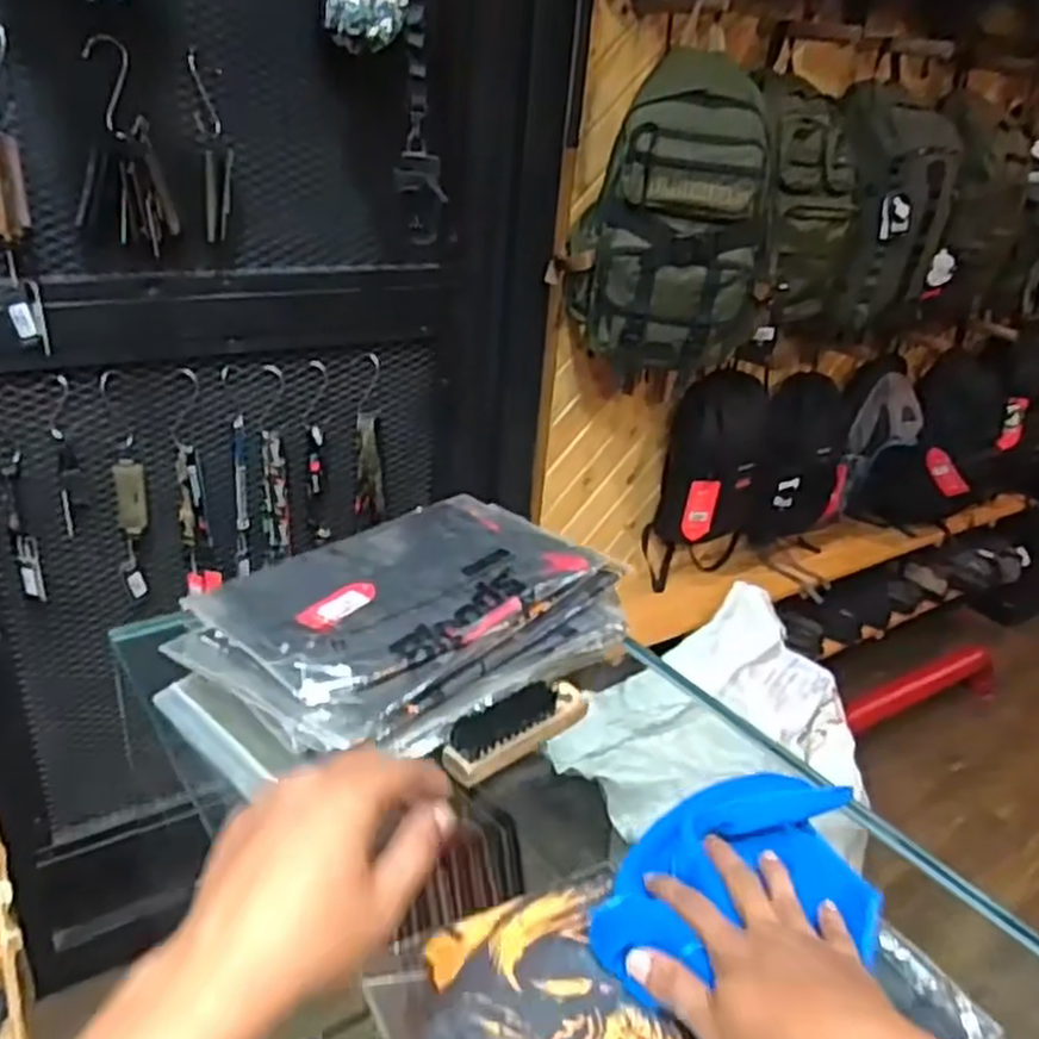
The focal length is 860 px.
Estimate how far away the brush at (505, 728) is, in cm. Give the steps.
Opposite edges: (443, 768), (578, 687)
Actual span across the line of sight ≈ 11.6 cm
Span in pixels = √((578 - 443)² + (768 - 687)²) = 157 px
Depth = focal length · actual span / span in pixels = 860 · 11.6 / 157 = 63.5 cm
